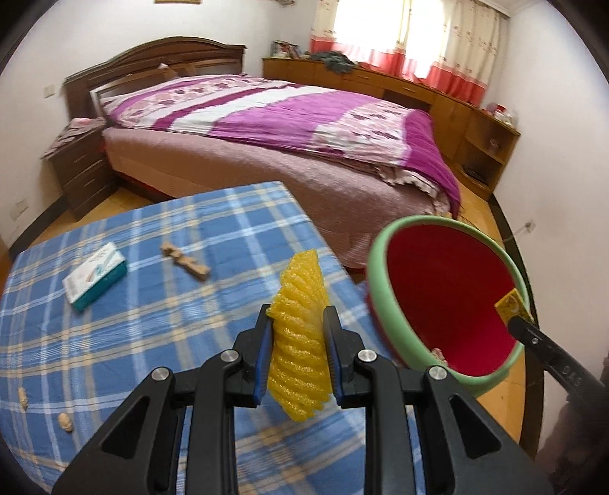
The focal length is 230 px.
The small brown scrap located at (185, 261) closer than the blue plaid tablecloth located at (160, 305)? No
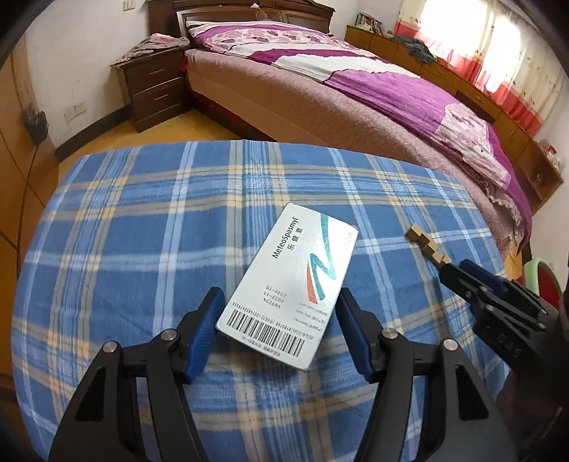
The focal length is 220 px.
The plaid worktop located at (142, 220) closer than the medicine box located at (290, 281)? No
